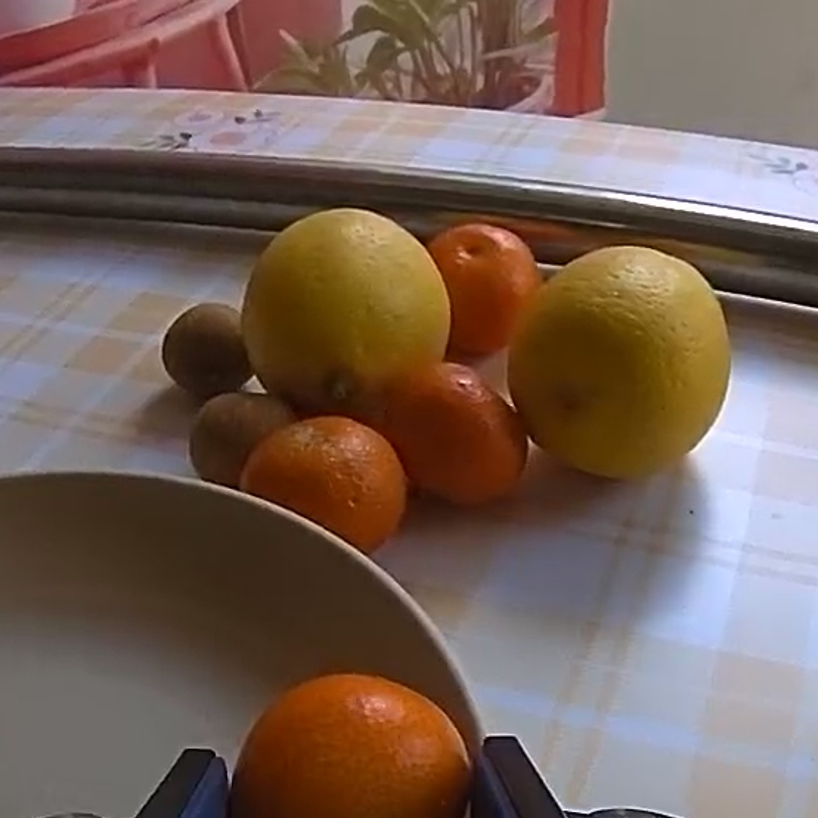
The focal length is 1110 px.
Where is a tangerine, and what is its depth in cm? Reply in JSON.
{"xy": [454, 431], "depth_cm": 25.7}
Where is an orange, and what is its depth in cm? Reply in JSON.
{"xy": [346, 805], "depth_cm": 13.0}
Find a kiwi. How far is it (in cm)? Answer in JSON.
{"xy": [207, 358], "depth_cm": 31.0}
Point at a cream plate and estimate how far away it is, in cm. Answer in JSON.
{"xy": [101, 625], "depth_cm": 24.2}
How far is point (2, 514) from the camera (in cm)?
24.9
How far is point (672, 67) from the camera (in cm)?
129.9
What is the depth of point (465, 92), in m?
1.096
